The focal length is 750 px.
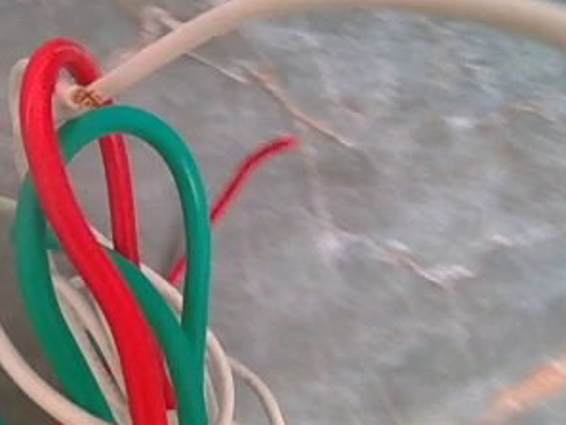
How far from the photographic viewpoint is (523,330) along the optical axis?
16.4 cm

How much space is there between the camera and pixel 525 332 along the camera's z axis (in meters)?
0.165

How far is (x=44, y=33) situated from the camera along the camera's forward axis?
0.127 metres

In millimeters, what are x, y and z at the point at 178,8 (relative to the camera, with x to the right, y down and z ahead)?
(-20, -38, 137)

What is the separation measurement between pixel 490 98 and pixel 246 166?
0.188 feet

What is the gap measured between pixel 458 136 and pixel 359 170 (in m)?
0.024

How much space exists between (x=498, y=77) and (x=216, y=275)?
2.96 inches

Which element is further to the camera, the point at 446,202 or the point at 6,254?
the point at 446,202

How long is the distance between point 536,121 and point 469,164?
20 millimetres

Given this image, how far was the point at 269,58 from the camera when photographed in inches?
5.69

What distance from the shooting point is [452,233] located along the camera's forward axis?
0.159 metres

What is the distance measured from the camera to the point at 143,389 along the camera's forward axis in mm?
61

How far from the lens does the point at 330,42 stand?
15.0 centimetres

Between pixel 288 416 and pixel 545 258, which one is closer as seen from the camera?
pixel 288 416

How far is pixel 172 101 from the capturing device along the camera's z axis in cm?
13.6

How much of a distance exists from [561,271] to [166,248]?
0.087 metres

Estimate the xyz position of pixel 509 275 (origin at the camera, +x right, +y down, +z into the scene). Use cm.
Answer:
(4.6, 1.3, 16.4)

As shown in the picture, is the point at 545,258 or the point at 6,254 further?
the point at 545,258

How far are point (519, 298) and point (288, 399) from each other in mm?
55

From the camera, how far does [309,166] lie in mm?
147

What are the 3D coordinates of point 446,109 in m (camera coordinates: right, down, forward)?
(0.033, -0.021, 0.160)
